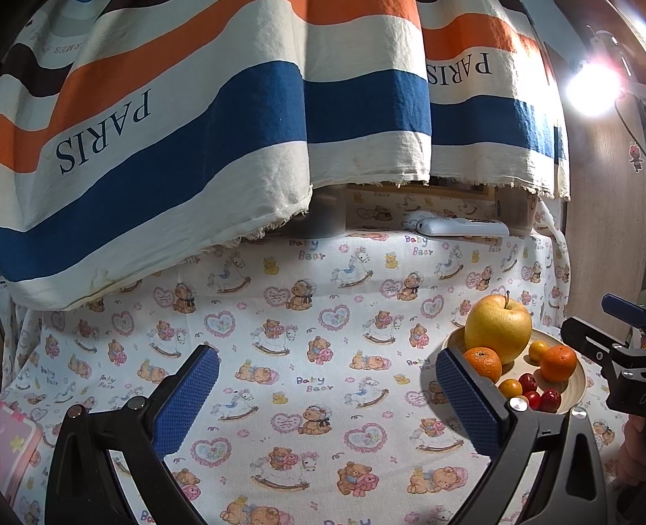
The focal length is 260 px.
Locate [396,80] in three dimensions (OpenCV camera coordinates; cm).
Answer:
(6.6, -16.6, 18.7)

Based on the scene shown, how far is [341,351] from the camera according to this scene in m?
0.294

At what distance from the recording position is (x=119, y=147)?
166 mm

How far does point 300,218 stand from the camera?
0.278 meters

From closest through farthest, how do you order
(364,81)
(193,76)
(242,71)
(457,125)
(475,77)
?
(242,71) < (193,76) < (364,81) < (475,77) < (457,125)

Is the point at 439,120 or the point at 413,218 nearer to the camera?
the point at 439,120

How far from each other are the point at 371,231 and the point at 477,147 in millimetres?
183

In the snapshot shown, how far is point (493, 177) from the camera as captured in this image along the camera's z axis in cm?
25.3

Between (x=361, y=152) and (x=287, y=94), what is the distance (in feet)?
0.315

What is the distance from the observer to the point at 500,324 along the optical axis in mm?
227

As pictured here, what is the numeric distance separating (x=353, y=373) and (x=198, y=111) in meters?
0.297

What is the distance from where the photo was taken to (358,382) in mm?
255

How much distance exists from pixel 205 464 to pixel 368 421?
14.6 cm

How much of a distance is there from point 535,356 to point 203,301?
0.406 meters

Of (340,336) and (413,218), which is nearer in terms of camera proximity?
(340,336)

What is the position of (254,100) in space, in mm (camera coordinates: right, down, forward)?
(-44, -105, 139)

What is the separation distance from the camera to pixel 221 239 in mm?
165

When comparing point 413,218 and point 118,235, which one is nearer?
point 118,235

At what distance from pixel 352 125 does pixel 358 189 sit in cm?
18.7

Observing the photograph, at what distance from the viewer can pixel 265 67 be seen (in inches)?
5.31

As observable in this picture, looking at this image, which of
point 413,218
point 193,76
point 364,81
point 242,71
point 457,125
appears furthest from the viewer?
point 413,218

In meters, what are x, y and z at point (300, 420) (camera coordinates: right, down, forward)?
(-0.020, 0.142, 0.202)

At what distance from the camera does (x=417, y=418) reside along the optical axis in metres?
0.195
